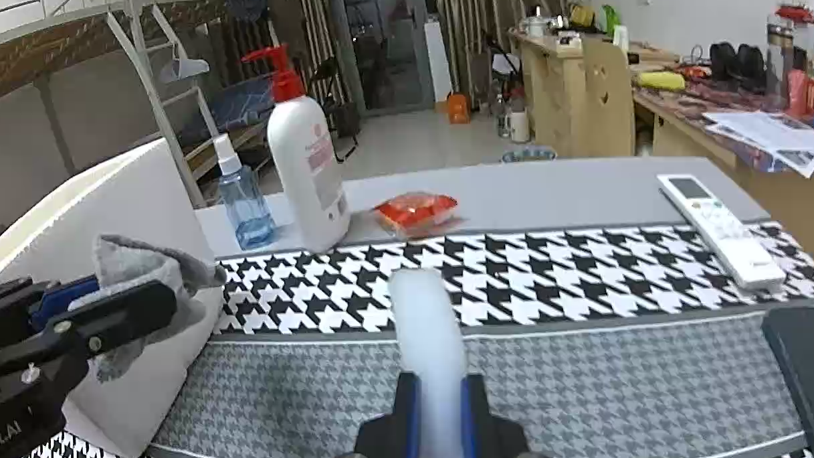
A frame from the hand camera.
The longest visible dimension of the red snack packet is 76 mm.
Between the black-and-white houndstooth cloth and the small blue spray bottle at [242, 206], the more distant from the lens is the small blue spray bottle.
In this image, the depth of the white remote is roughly 295 mm.
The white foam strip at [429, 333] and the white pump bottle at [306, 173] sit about 257 mm from each other.
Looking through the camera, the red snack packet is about 372 mm away.
